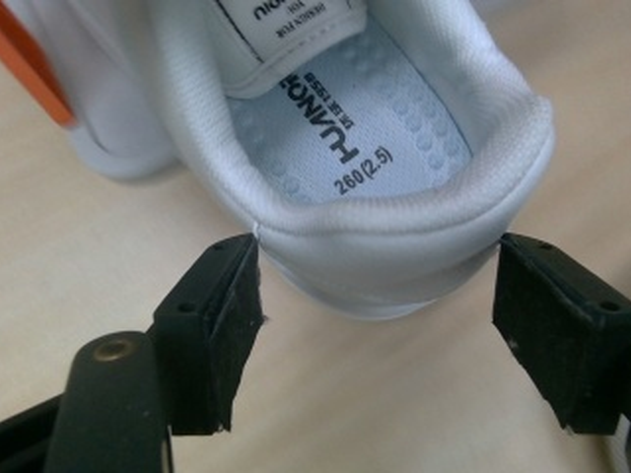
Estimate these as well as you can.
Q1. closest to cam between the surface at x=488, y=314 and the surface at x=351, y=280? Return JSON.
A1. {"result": "surface at x=351, y=280"}

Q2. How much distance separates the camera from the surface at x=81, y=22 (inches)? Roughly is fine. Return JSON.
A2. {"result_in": 7}

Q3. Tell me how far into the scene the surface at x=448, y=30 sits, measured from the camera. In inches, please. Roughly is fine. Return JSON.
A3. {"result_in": 4}

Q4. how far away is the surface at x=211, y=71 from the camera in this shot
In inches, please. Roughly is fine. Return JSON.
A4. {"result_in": 4}

